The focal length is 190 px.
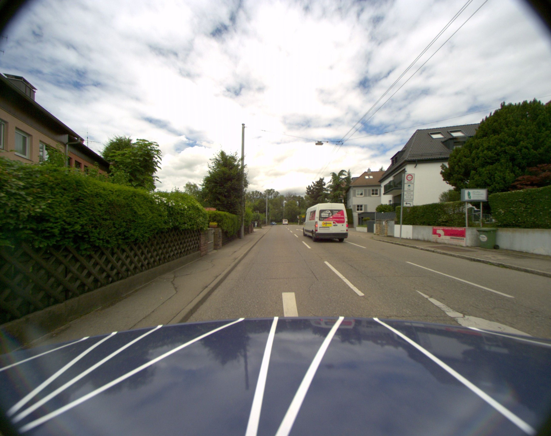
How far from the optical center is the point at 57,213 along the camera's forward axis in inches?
97.9

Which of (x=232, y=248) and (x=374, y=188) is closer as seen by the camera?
(x=232, y=248)

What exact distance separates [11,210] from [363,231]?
67.9 ft

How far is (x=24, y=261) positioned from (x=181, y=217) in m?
2.94

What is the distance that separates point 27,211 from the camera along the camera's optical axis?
2.25 m

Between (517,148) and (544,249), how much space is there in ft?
15.7

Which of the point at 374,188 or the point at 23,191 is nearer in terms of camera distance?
the point at 23,191

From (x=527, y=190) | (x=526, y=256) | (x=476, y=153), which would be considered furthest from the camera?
(x=476, y=153)

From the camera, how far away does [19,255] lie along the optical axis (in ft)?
7.20

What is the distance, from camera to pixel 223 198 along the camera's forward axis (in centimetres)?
1265

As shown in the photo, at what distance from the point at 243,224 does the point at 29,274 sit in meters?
11.8

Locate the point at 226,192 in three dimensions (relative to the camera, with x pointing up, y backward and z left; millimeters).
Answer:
(1697, -12157, 3158)

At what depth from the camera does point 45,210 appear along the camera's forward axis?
2388mm

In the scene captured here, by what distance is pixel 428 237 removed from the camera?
1176 centimetres

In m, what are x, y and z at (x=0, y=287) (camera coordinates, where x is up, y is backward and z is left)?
(-0.74, -2.12, 3.03)

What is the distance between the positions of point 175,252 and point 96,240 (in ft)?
8.72

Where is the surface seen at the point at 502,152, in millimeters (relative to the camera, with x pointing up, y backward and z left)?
(3220, -9196, -10751)

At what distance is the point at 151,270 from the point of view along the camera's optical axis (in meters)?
4.56

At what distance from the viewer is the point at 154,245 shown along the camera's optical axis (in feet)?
14.9

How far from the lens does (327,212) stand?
431 inches

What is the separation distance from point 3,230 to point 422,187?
83.8ft

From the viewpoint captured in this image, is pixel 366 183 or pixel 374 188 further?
pixel 374 188

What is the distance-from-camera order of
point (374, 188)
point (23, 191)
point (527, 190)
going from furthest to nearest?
point (374, 188) > point (527, 190) > point (23, 191)
